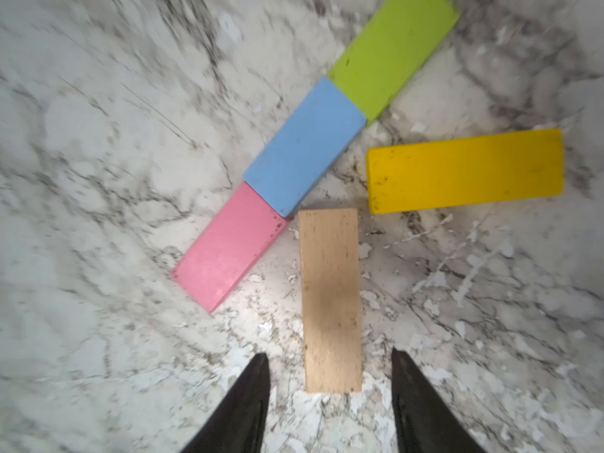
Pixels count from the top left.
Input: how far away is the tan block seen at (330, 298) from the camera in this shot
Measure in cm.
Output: 12.6 cm.
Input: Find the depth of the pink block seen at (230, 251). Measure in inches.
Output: 5.1 in.
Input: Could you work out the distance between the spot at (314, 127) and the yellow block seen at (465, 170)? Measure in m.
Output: 0.074 m.
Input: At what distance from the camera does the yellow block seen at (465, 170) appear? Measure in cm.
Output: 11.4 cm.
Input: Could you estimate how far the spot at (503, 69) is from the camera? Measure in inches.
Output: 4.8 in.
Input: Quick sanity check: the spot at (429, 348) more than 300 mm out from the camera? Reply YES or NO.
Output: NO.
